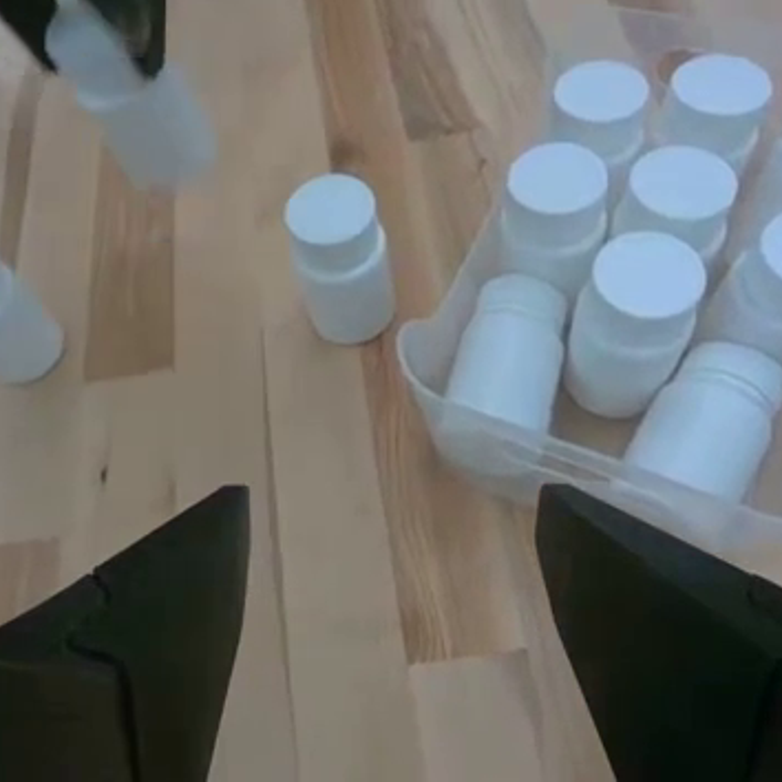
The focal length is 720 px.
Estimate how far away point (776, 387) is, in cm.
24.7
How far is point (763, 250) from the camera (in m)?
0.235
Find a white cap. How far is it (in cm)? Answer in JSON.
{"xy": [601, 87], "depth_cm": 28.2}
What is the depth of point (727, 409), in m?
0.243
